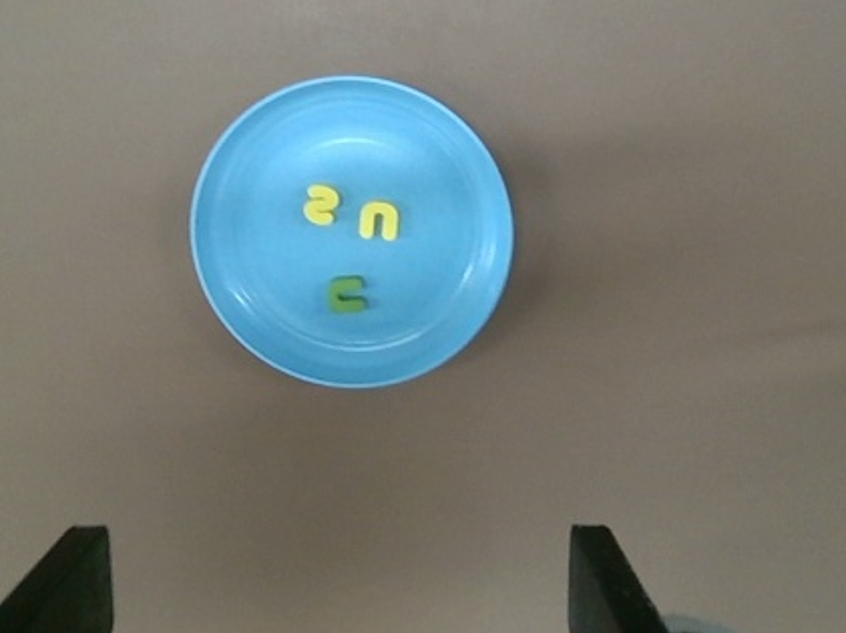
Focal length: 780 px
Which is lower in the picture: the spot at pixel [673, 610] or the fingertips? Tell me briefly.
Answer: In the picture, the spot at pixel [673, 610] appears lower than the fingertips.
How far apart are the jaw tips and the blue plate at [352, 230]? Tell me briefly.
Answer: Roughly 33.9 cm.
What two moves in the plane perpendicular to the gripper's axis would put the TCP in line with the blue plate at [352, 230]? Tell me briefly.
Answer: It's 1.5 cm to the left and 4.4 cm up.
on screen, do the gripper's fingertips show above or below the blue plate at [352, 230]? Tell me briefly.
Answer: The gripper's fingertips appear below the blue plate at [352, 230] in the camera image.
